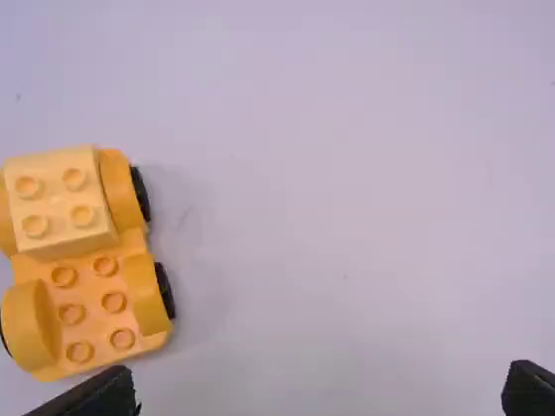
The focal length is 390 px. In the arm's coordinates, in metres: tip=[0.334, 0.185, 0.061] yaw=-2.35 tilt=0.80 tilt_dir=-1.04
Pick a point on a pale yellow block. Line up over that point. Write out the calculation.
Pale yellow block: at (62, 204)
Where the gripper would land: (268, 377)
Gap right in the picture ≈ -0.088 m
Gap up in the picture ≈ 0.065 m
Picture right, in the arm's axes = (cos(yaw), sin(yaw)) = (cos(-2.35), sin(-2.35)) = (-0.703, -0.711)
Picture up, in the arm's axes = (-sin(yaw), cos(yaw)) = (0.711, -0.703)
Move = gap right × picture right + gap up × picture up = -0.088 × (-0.703, -0.711) + 0.065 × (0.711, -0.703) = (0.108, 0.017) m
Target = tip + move = (0.334, 0.185) + (0.108, 0.017) = (0.442, 0.202) m
Length of the move = √(0.108² + 0.017²) = 0.109 m
Lined up before moving (within 0.02 m)? 0.109 ≥ 0.02, so no
